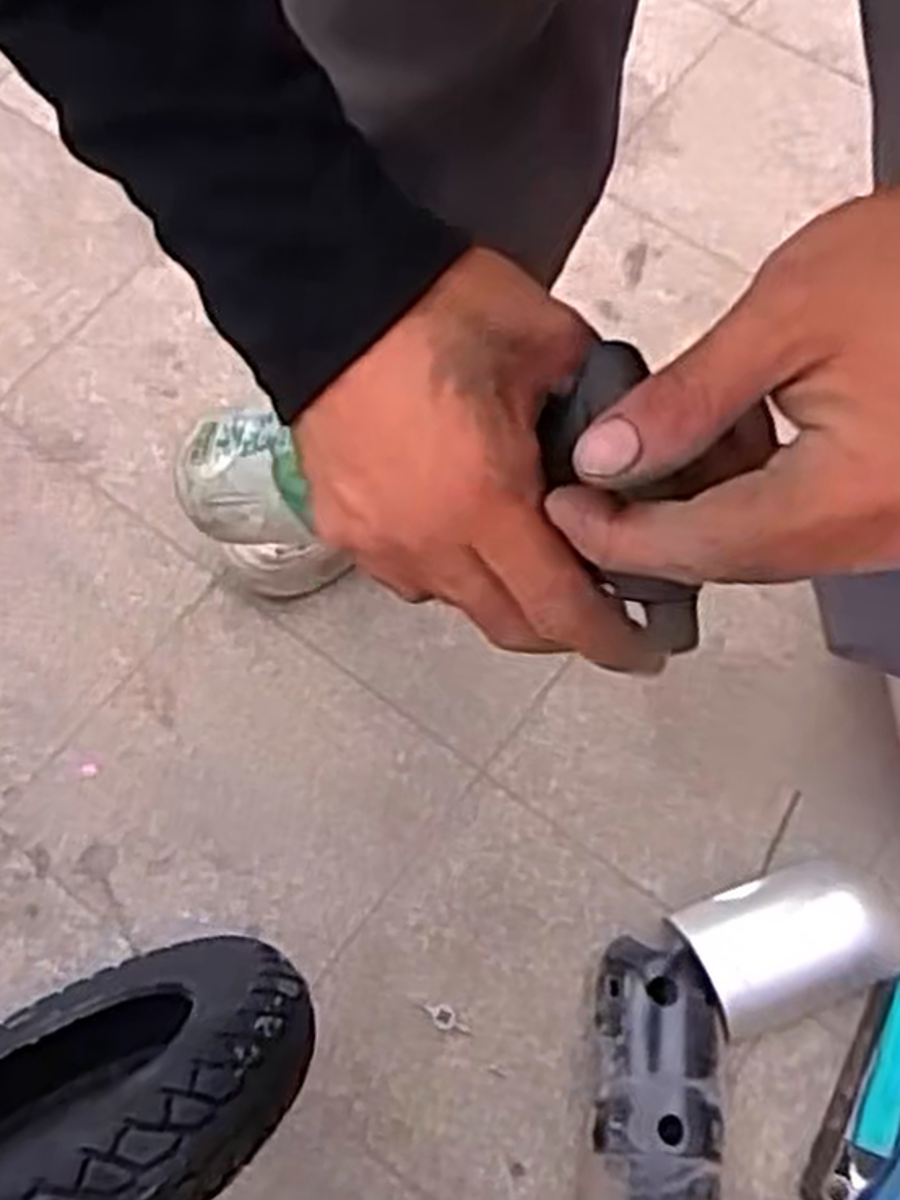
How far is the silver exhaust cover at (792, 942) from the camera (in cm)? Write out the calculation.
Endpoints: (706, 981), (875, 902)
Physical size: about 15.0 cm
Apparent size = sqrt((875 - 706)^2 + (981 - 902)^2) = 187 px
Focal length: about 1220 px
Depth = focal length * physical size / apparent size = 1220 * 15.0 / 187 = 97.9 cm
